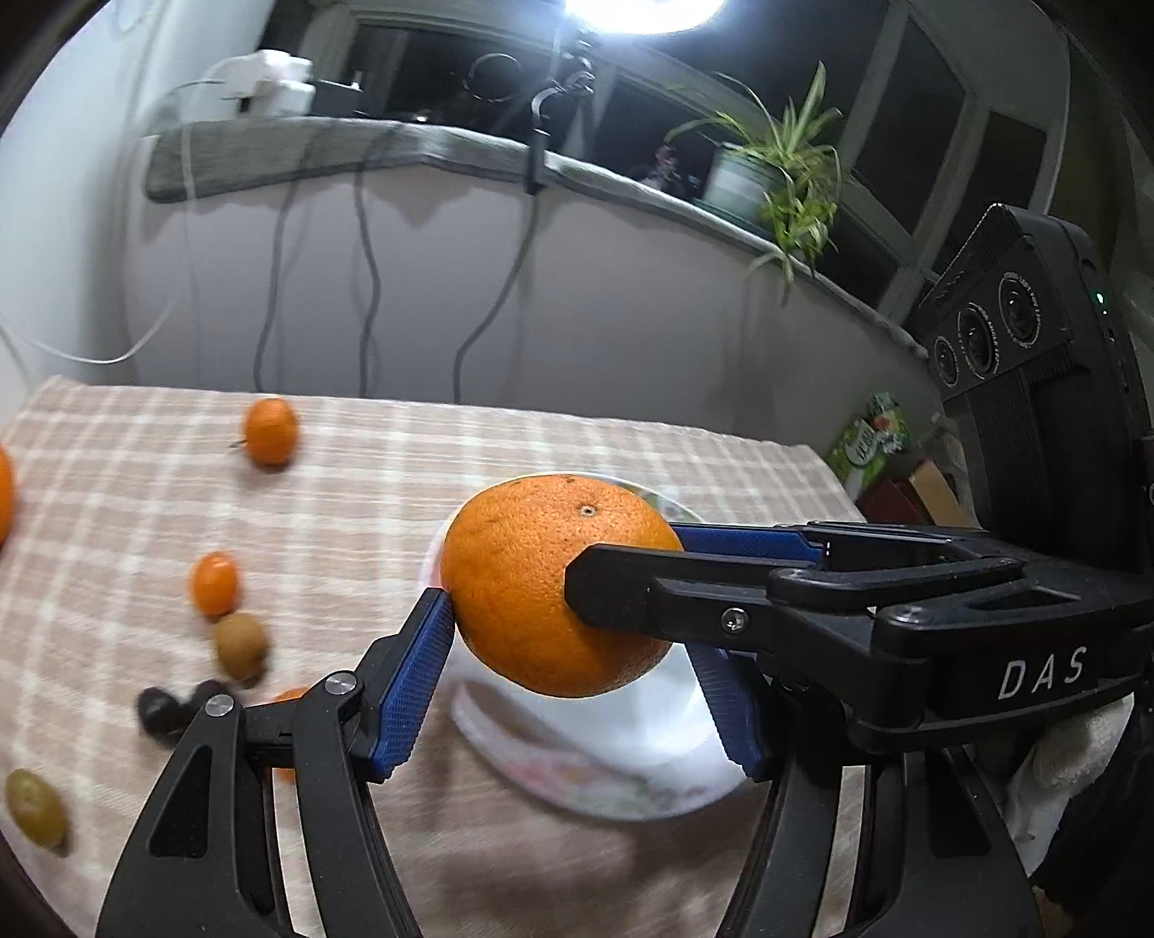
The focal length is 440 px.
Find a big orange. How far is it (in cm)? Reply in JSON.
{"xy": [555, 586], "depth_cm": 10.2}
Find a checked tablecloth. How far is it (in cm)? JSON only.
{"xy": [361, 505], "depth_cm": 22.2}
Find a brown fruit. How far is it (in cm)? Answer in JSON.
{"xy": [241, 649], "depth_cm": 12.6}
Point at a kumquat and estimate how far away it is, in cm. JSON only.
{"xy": [213, 582], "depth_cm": 13.9}
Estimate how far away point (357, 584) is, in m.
0.19
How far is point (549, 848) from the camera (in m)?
0.12
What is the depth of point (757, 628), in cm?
6.8
